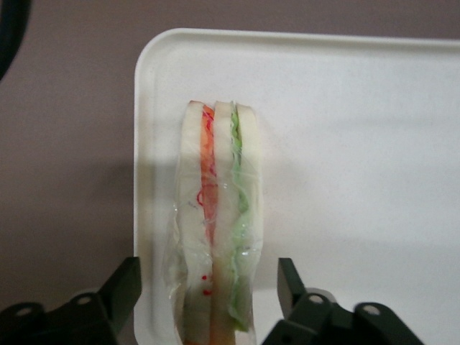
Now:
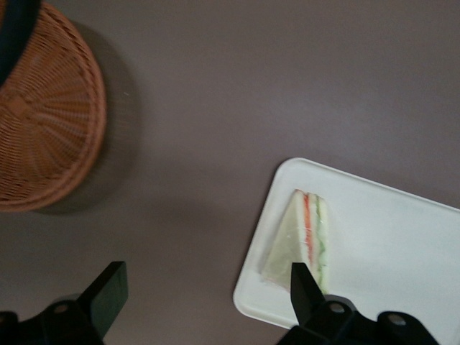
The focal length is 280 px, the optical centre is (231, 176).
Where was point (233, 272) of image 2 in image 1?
hidden
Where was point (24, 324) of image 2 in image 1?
on the gripper
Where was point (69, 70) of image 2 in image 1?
out of view
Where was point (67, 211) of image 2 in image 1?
out of view
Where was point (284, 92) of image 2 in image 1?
out of view
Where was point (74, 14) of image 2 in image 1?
out of view
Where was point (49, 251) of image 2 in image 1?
out of view
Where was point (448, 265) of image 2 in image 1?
out of view
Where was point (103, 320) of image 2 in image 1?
on the gripper
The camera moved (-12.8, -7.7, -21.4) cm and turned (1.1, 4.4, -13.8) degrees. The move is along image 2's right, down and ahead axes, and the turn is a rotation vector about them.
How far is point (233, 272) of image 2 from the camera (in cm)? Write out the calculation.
Same point in image 1: hidden, so can't triangulate
Depth ≈ 44.2 cm
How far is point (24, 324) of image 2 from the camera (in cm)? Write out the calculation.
Same point in image 1: it moves with the camera, so can't triangulate
Depth ≈ 10.2 cm
